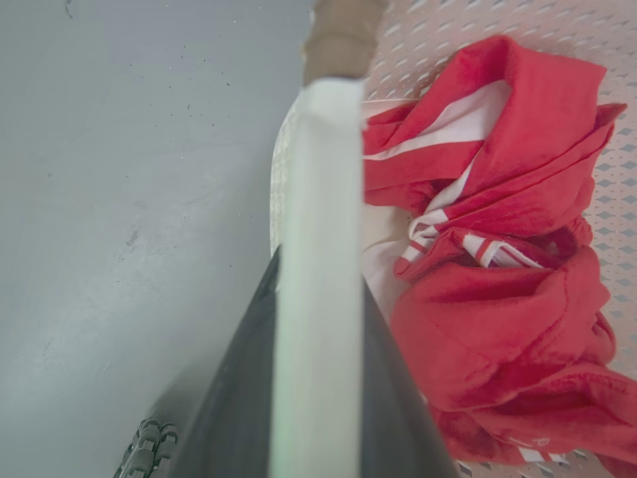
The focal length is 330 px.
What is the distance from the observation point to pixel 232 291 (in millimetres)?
421

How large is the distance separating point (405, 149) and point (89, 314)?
40.0 cm

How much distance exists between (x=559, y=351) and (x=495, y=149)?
115 mm

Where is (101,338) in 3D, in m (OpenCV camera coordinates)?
(-0.259, 0.119, 0.390)

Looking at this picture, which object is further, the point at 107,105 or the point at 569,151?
the point at 107,105

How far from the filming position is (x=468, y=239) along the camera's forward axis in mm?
192

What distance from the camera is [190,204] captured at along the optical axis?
0.395 meters

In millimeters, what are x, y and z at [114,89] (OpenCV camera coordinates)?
(-240, -176, 375)

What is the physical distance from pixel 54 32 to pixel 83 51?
0.038 meters

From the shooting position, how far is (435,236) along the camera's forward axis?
203 millimetres

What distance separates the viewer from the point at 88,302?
38.3cm

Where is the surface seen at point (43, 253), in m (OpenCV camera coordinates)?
(-0.315, 0.017, 0.368)

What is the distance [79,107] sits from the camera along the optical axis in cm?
36.8

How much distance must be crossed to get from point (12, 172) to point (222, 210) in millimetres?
237

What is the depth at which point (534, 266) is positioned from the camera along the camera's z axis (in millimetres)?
194

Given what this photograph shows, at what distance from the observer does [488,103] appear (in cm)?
18.0

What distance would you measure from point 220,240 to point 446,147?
0.983 ft

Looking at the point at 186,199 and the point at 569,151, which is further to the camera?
the point at 186,199

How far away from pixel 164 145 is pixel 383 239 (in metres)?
0.300

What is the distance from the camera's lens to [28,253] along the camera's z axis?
366mm
